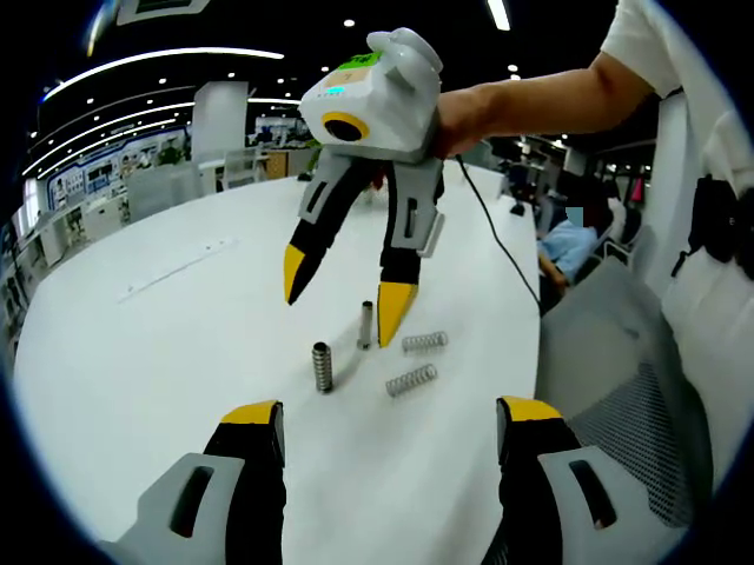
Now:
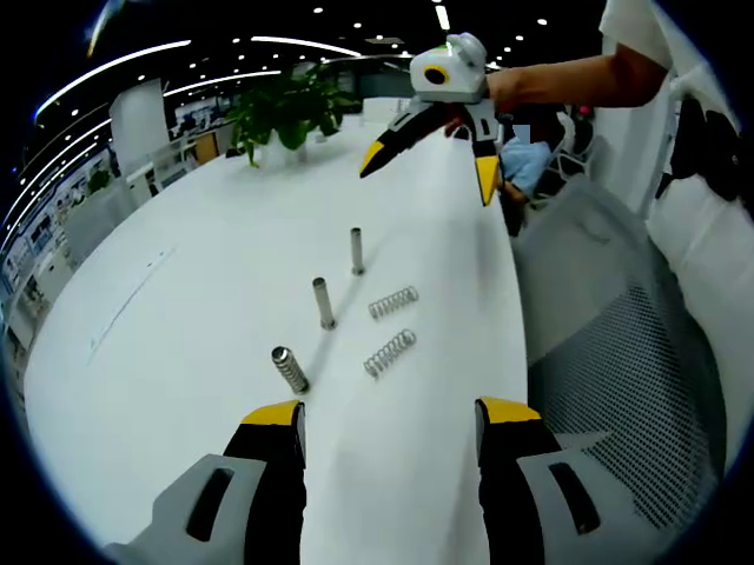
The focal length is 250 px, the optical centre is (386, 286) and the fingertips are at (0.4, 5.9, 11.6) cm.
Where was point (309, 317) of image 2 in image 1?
[350, 331]
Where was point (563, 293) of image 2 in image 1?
[578, 366]
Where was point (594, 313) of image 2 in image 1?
[606, 390]
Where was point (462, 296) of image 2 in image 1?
[486, 350]
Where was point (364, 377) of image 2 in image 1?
[384, 395]
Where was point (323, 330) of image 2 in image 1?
[357, 348]
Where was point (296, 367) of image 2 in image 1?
[329, 366]
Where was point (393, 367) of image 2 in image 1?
[412, 394]
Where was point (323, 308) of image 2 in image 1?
[363, 329]
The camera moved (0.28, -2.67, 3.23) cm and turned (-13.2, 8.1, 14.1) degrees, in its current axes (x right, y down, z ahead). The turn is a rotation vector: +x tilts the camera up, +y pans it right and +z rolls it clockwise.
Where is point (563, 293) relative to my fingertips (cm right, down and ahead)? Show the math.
Same point in image 1: (578, 366)
Lens distortion: too large to triangulate
Depth by eye ≈ 24.7 cm
Right of the camera ≈ 21.4 cm
Down from the camera ≈ 0.9 cm
From the fingertips = (right, down, depth) − fingertips = (21.4, 0.9, 24.7) − (0.4, 5.9, 11.6) = (21.0, -5.0, 13.1) cm
Would closing now pinch that exact spot? no
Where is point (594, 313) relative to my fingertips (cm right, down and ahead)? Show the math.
Same point in image 1: (606, 390)
Lens distortion: too large to triangulate
Depth by eye ≈ 19.8 cm
Right of the camera ≈ 22.2 cm
Down from the camera ≈ 2.9 cm
From the fingertips = (right, down, depth) − fingertips = (22.2, 2.9, 19.8) − (0.4, 5.9, 11.6) = (21.8, -3.0, 8.2) cm
Would closing now pinch that exact spot? no
